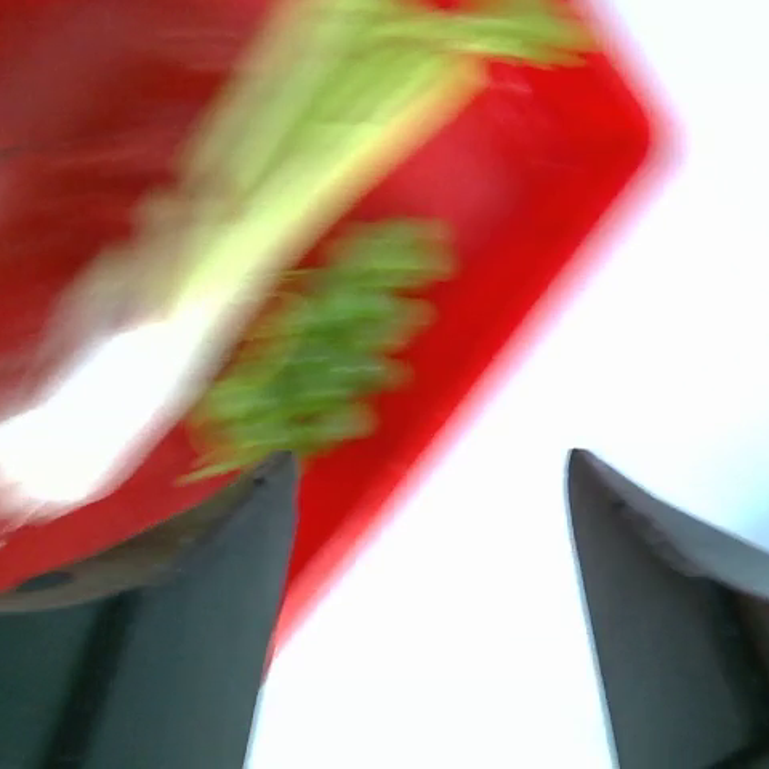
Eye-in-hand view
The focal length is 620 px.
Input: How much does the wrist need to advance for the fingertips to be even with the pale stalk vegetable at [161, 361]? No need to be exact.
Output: Around 0.08 meters to go.
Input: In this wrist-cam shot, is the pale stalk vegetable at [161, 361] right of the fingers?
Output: no
